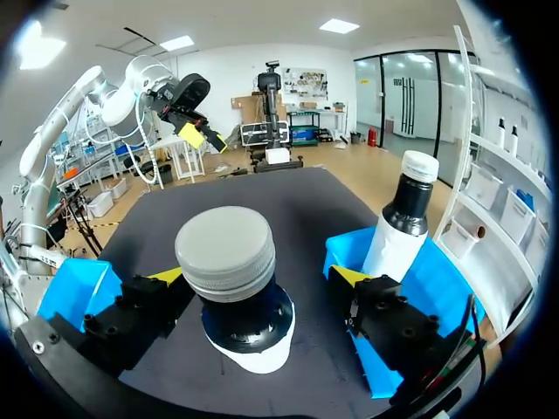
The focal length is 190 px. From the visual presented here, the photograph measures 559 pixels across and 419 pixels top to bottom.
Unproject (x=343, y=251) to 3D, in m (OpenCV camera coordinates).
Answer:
(0.108, 0.069, 0.248)

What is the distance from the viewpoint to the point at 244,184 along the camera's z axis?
1.854 ft

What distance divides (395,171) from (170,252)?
10.199ft

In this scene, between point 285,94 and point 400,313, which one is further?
point 285,94

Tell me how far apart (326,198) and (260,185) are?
0.646ft

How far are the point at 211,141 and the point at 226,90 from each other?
393.7cm

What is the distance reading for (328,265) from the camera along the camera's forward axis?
0.240 meters

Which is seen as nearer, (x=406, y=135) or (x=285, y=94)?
(x=406, y=135)

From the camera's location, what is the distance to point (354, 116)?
13.467 ft

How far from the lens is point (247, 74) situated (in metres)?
3.298

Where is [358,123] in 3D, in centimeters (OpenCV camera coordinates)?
(234.6, -212.9, 412.6)

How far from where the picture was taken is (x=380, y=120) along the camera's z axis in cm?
333.8

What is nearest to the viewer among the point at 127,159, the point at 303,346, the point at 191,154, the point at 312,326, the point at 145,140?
the point at 303,346

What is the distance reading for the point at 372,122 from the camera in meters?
3.610

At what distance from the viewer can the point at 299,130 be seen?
371.7cm

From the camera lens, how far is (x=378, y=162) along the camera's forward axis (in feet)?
9.008

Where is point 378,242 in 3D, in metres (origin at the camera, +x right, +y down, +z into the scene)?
(0.120, 0.042, 0.175)

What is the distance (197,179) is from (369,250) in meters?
2.732

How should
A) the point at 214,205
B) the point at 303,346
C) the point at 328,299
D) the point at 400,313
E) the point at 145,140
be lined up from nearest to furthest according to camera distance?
the point at 400,313 < the point at 303,346 < the point at 328,299 < the point at 145,140 < the point at 214,205

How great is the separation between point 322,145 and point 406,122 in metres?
1.942

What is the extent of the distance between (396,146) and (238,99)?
349.6 cm

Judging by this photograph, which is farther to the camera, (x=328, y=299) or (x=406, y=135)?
(x=406, y=135)

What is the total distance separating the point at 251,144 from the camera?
338.2cm
